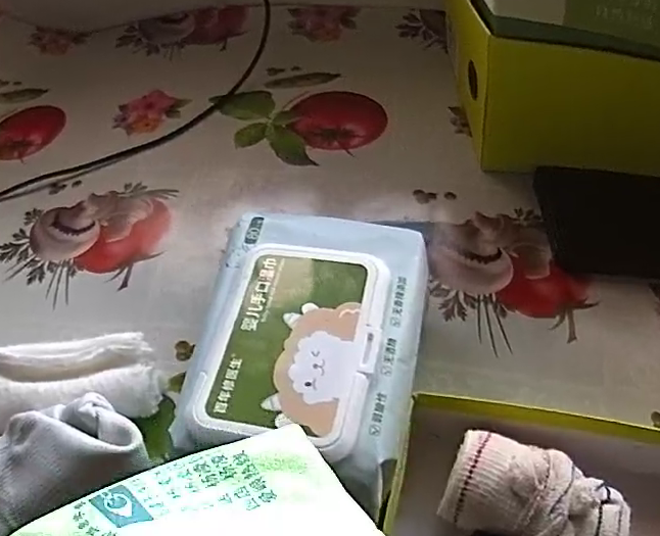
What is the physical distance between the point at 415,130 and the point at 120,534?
1.170ft

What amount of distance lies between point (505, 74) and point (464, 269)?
0.113 m

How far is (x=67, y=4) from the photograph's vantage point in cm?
52.9

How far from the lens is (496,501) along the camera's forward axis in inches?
8.73

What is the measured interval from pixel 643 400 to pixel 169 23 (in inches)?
18.70

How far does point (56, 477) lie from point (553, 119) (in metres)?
0.329

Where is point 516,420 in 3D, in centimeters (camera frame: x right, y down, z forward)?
(8.1, 5.9, 25.5)

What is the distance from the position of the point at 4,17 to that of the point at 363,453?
544 mm

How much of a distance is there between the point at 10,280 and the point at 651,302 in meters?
0.387

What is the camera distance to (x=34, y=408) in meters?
0.280

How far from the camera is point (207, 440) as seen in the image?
0.715 ft

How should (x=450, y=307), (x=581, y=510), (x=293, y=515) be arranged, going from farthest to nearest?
(x=450, y=307) → (x=581, y=510) → (x=293, y=515)

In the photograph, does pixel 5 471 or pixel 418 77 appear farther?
pixel 418 77

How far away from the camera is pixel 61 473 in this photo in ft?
0.754

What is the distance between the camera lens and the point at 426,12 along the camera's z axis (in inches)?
19.95

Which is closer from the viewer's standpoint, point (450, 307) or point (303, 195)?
point (450, 307)

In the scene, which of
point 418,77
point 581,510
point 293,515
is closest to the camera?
point 293,515

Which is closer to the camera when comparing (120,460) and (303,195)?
(120,460)

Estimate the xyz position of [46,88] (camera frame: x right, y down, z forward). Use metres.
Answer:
(-0.234, -0.172, 0.506)

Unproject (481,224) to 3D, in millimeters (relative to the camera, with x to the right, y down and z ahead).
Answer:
(89, -29, 363)

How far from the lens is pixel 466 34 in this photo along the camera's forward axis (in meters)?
0.376

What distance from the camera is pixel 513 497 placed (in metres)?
0.221

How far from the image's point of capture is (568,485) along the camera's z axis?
8.59 inches
